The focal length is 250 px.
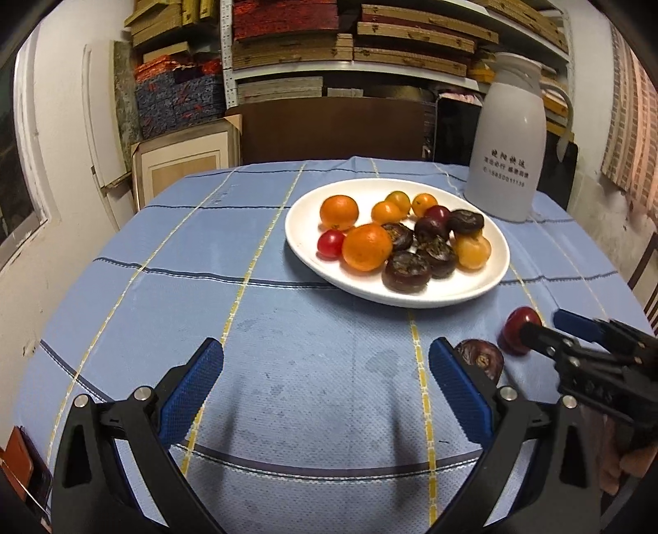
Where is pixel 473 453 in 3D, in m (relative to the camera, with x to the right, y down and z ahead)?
(0.099, 0.122, 0.114)

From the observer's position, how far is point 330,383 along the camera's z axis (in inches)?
6.51

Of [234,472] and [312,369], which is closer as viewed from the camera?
[234,472]

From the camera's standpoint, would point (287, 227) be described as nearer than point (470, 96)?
Yes

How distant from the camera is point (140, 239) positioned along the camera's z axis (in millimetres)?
320

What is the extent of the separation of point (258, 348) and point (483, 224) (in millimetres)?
248

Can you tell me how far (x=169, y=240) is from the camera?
1.030ft

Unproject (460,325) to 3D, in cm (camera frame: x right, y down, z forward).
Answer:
(12.0, 4.9, 19.8)

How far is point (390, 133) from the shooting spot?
3.239 feet

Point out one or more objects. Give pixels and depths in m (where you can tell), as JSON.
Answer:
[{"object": "red plum", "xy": [515, 327], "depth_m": 0.160}, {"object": "dark brown fruit", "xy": [482, 360]}, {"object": "white plate", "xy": [485, 284], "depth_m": 0.193}, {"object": "tall white thermos jug", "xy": [508, 140], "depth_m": 0.280}]

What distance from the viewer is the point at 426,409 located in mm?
144

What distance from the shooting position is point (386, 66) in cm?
81.3

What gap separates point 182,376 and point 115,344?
0.190 metres

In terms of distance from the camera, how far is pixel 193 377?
7.9 cm

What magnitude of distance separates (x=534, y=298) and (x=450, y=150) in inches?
40.73

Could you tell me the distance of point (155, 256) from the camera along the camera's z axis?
0.285 m

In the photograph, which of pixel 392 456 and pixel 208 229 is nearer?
pixel 392 456

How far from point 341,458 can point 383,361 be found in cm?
7.9
